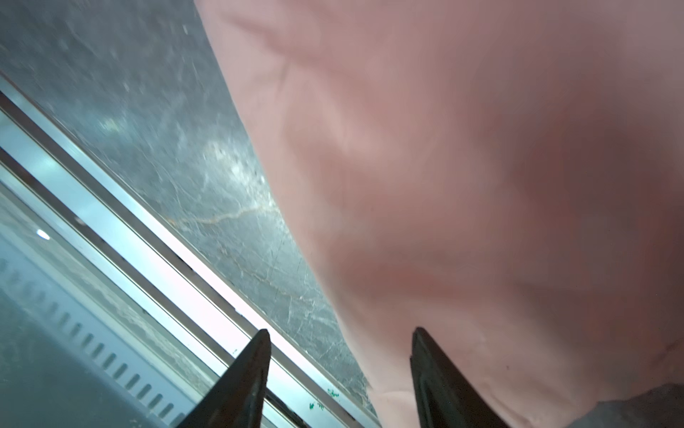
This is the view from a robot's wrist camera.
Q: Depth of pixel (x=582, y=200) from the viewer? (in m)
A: approximately 0.140 m
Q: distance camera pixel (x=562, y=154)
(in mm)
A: approximately 136 mm
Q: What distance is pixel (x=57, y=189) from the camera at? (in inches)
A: approximately 6.3 in
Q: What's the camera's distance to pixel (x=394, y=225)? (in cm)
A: approximately 15.0 cm
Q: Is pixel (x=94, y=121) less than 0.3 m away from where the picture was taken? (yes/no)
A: yes
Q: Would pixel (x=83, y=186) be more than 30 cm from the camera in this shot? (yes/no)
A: no
